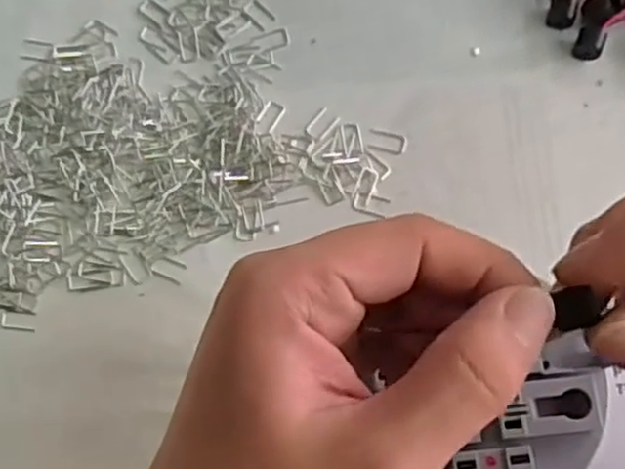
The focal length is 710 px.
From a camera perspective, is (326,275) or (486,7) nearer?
(326,275)

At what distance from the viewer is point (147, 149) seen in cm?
31.9

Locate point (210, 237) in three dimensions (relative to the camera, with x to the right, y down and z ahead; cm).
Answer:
(-4.5, 0.2, 31.2)

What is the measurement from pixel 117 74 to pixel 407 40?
133 millimetres

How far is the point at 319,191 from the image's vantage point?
32.0 centimetres

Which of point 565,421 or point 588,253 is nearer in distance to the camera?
point 588,253

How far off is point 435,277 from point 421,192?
0.13 meters

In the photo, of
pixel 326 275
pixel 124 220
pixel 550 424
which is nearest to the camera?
pixel 326 275

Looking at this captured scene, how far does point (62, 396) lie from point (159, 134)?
0.12 metres

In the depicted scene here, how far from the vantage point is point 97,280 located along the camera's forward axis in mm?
305

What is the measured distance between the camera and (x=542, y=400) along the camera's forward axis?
11.17 inches

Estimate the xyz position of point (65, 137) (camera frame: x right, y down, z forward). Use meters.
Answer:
(-0.111, -0.043, 0.319)

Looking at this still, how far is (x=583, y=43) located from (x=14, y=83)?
257 mm

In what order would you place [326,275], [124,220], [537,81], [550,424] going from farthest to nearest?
1. [537,81]
2. [124,220]
3. [550,424]
4. [326,275]

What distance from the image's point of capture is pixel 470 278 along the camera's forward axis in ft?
0.64

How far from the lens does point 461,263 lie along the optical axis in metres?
0.19

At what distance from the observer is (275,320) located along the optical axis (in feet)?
0.57

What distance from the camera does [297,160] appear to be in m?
0.32

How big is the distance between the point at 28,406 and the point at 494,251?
206 mm

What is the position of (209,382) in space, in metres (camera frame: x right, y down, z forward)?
(-0.027, 0.038, 0.179)

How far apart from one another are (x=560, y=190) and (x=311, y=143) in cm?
11.0

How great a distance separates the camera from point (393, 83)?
0.34 meters

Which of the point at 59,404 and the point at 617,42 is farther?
the point at 617,42
